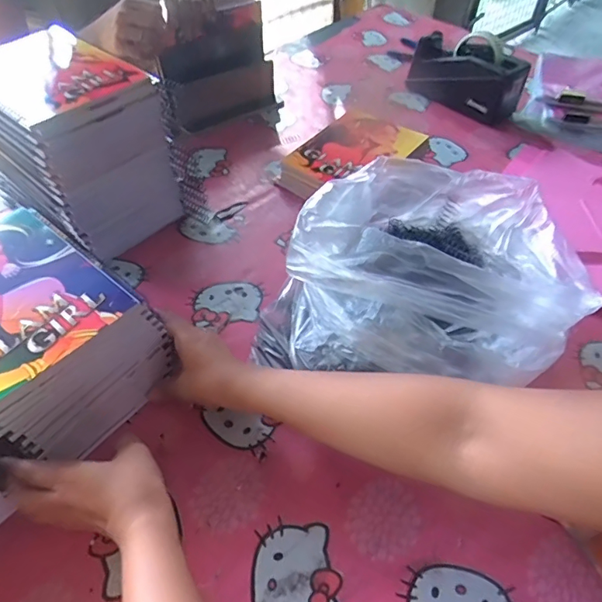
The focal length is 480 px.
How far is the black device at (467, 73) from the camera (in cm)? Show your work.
Opposite edges: (415, 47), (521, 95)
Actual size ≈ 21.2 cm
Size in the image = √((521 − 415)² + (95 − 47)²) = 116 px
Distance = focal length × actual size ÷ size in the image = 480 × 21.2 ÷ 116 = 87.7 cm
